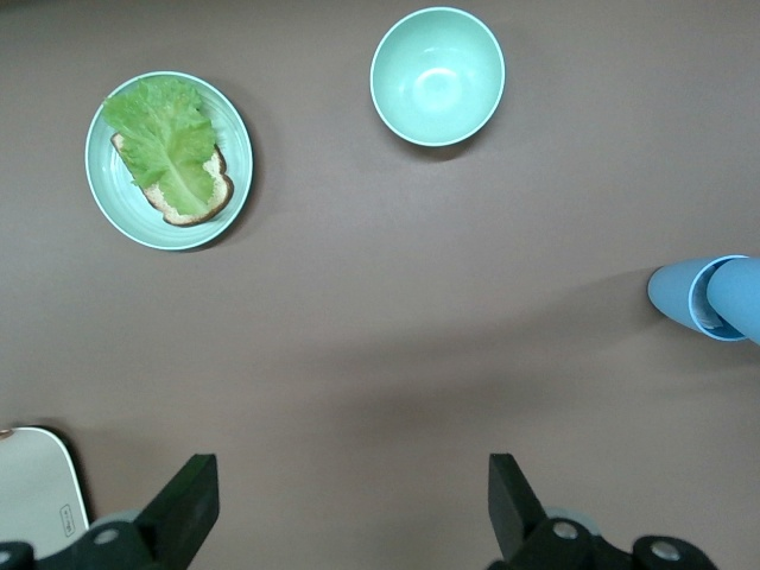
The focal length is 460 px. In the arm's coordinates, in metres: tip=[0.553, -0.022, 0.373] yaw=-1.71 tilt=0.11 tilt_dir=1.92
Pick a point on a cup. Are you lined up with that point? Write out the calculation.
Cup: at (679, 285)
Spot straight below the gripper: (405, 297)
Error right in the image: about 0.270 m
Error up in the image: about 0.023 m
Image right, in the arm's axes = (cos(yaw), sin(yaw)) = (cos(-1.71), sin(-1.71)) = (-0.139, -0.990)
Image up, in the arm's axes = (-sin(yaw), cos(yaw)) = (0.990, -0.139)
Move = error right * image right + error up * image up = 0.270 * (-0.139, -0.990) + 0.023 * (0.990, -0.139) = (-0.015, -0.270) m
Goal = tip + move = (0.553, -0.022) + (-0.015, -0.270) = (0.538, -0.292) m
Length of the move = sqrt((-0.015)^2 + (-0.270)^2) = 0.270 m
Lined up (within 0.02 m)? 0.270 >= 0.02, so no
